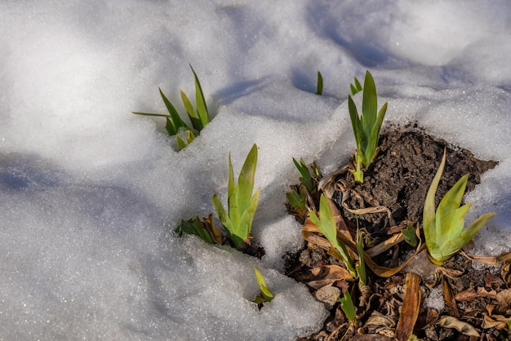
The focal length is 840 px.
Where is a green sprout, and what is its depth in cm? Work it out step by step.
Location: (448, 219)
Opposite edges: (442, 263), (444, 150)
Size in pixels = sqrt((444 - 442)^2 + (263 - 150)^2) = 113 px
Real size: about 11.7 cm
Distance = focal length * real size / size in pixels = 840 * 11.7 / 113 = 87.0 cm
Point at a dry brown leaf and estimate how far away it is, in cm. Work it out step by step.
Location: (327, 276)
Opposite edges: (307, 282), (348, 272)
Size in pixels = sqrt((348 - 307)^2 + (282 - 272)^2) = 42 px
Real size: about 4.8 cm
Distance = focal length * real size / size in pixels = 840 * 4.8 / 42 = 96.0 cm
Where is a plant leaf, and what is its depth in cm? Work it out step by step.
Location: (431, 210)
Opposite edges: (429, 254), (444, 149)
Size in pixels = sqrt((444 - 429)^2 + (254 - 149)^2) = 106 px
Real size: about 11.0 cm
Distance = focal length * real size / size in pixels = 840 * 11.0 / 106 = 87.2 cm
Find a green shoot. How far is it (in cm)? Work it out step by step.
Location: (366, 126)
Opposite edges: (362, 182), (370, 73)
Size in pixels = sqrt((370 - 362)^2 + (182 - 73)^2) = 109 px
Real size: about 12.5 cm
Distance = focal length * real size / size in pixels = 840 * 12.5 / 109 = 96.3 cm
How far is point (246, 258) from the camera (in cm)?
94.4
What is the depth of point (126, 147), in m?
1.038
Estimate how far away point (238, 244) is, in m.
0.954
